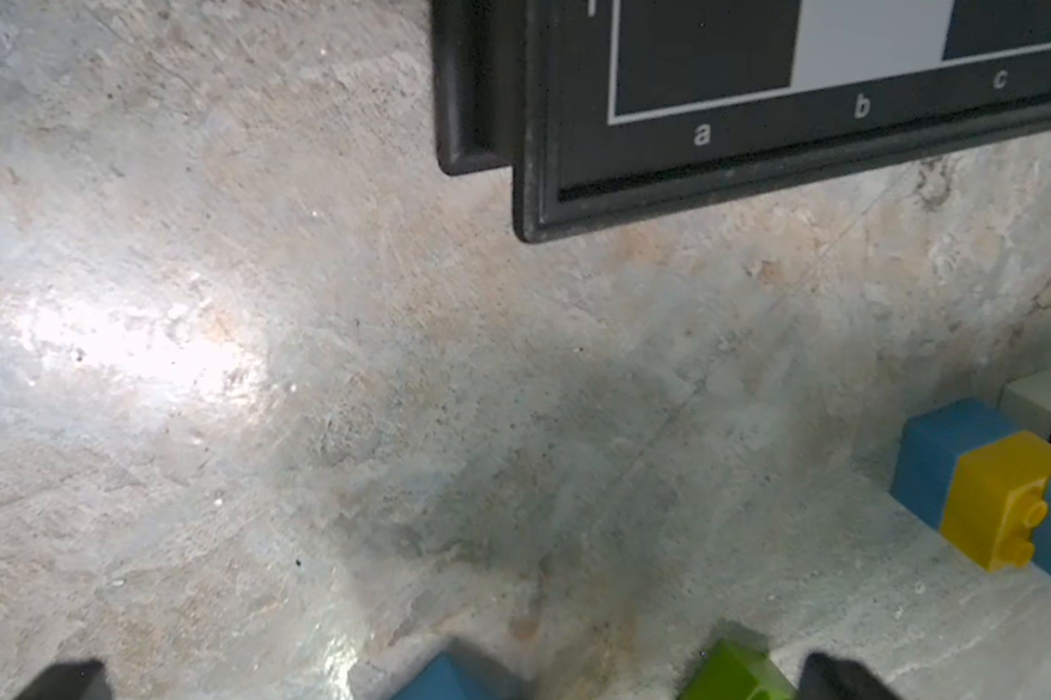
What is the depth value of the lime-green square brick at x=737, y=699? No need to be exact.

about 273 mm

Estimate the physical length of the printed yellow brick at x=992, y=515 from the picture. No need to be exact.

about 44 mm

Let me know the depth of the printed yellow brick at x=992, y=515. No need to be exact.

about 258 mm

